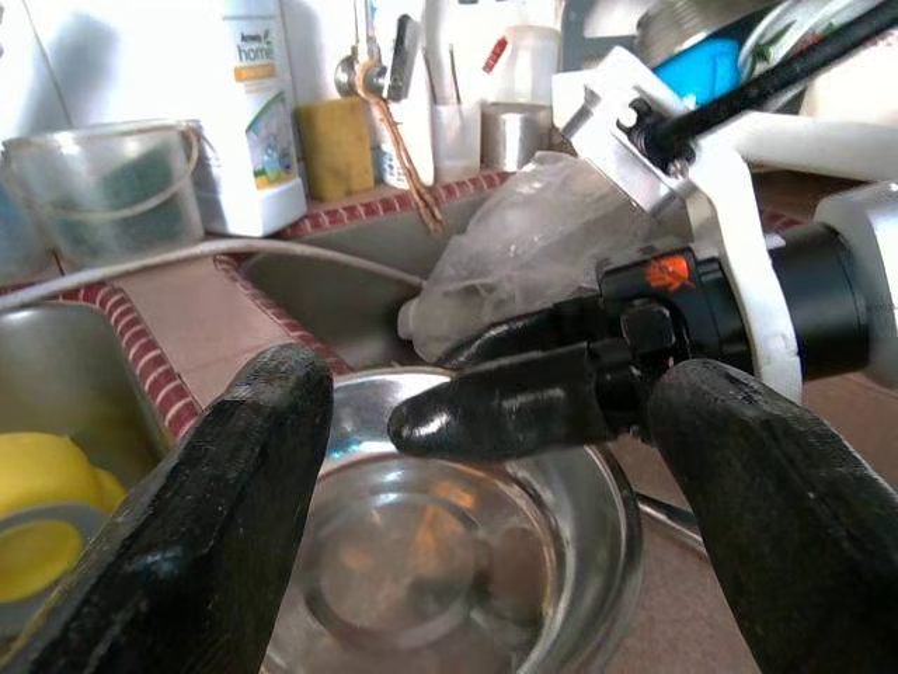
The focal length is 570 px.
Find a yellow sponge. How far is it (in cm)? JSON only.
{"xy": [331, 125], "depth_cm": 54.5}
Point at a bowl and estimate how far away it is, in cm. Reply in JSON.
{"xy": [435, 565], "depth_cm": 18.3}
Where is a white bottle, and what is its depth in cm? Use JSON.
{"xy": [254, 24], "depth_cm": 42.0}
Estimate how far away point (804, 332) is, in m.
0.16
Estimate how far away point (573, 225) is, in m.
0.53
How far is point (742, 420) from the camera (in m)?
0.08
